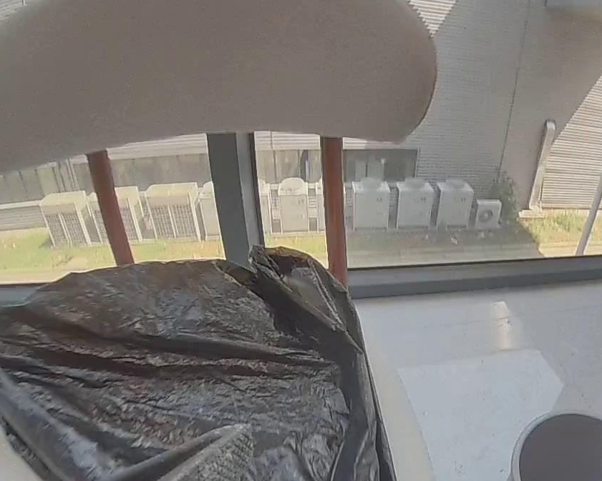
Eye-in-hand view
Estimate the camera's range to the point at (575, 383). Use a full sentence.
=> The z-distance from the camera to the point at (575, 383) is 70.0 cm.
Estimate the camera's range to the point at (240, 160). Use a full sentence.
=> The z-distance from the camera to the point at (240, 160) is 80.3 cm.
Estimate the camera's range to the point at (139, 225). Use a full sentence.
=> The z-distance from the camera to the point at (139, 225) is 101.2 cm.
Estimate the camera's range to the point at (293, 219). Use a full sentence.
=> The z-distance from the camera to the point at (293, 219) is 101.0 cm.
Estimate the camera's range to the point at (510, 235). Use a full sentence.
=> The z-distance from the camera to the point at (510, 235) is 103.4 cm.
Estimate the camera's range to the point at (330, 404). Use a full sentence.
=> The z-distance from the camera to the point at (330, 404) is 30.3 cm.
